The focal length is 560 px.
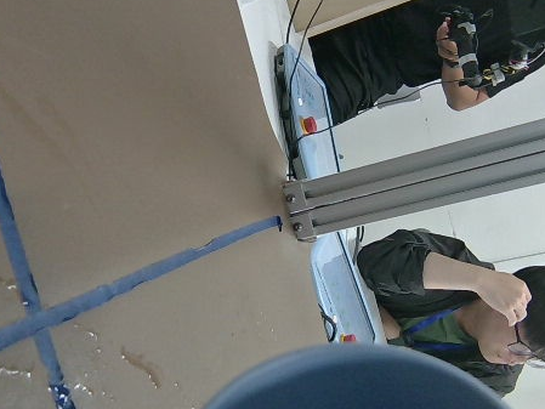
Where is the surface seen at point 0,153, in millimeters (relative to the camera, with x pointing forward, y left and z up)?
(286, 134, 25)

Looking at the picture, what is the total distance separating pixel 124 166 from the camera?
14.85 inches

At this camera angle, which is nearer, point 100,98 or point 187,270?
point 100,98

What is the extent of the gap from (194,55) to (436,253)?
89.8cm

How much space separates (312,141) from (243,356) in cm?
62.9

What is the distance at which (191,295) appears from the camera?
1.347 feet

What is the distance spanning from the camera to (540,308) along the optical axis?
1124 millimetres

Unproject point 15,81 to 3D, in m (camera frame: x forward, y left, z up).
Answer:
(0.307, 0.136, 0.065)

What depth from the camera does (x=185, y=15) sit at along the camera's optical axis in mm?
517

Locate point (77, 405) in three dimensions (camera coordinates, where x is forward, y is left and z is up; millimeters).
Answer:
(288, 100, -103)

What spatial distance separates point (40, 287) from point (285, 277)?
1.069ft

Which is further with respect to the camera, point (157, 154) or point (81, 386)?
point (157, 154)

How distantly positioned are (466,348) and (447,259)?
0.882 ft

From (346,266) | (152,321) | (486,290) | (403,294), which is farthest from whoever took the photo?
(403,294)

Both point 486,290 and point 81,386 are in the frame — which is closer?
point 81,386

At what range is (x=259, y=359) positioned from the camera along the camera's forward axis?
0.484 m

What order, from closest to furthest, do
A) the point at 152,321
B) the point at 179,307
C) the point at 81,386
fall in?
the point at 81,386 → the point at 152,321 → the point at 179,307

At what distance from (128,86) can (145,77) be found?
0.027 meters

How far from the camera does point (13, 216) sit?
0.283 m

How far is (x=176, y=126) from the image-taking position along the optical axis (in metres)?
0.453

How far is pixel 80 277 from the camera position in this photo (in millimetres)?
314

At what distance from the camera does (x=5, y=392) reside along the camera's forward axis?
253mm

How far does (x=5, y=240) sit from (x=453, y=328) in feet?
3.958
